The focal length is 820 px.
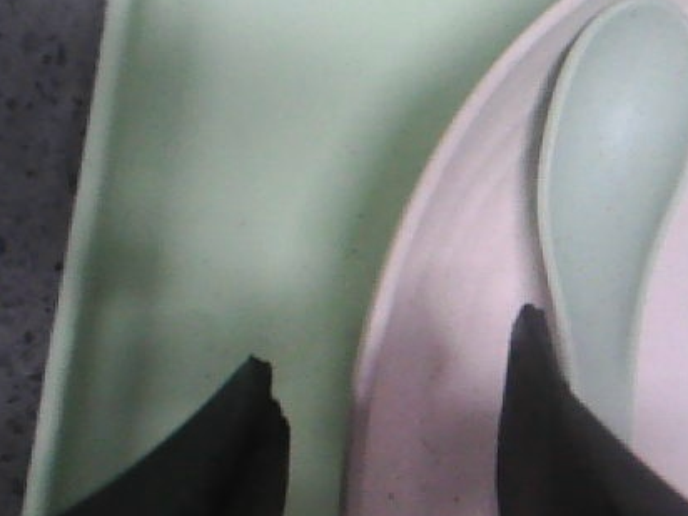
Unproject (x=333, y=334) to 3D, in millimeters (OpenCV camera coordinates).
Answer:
(-2, 14, 154)

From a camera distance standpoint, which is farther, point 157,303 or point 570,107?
point 570,107

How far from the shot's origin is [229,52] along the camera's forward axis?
0.15 metres

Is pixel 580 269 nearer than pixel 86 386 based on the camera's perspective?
No

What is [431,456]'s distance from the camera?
0.16 metres

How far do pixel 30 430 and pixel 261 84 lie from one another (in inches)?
2.76

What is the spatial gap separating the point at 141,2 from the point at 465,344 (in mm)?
87

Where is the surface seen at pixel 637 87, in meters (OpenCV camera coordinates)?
(0.060, -0.035, 0.164)

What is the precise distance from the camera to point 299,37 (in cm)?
15.6

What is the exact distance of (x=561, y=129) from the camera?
164 millimetres

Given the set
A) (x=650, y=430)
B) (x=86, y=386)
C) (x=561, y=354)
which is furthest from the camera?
(x=650, y=430)

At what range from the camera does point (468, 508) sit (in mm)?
159

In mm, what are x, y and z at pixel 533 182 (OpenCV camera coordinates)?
(41, -16, 173)

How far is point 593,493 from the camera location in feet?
0.29

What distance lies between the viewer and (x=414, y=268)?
15.4 centimetres

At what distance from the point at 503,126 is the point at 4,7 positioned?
3.61 inches

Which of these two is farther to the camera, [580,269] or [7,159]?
[580,269]

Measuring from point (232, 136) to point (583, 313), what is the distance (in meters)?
0.08

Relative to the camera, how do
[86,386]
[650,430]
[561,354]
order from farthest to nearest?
[650,430] > [561,354] > [86,386]

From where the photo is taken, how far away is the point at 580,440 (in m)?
0.10

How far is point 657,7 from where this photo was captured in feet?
0.53

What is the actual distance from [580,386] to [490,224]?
0.04 metres

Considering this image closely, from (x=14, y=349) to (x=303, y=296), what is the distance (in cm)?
4.8
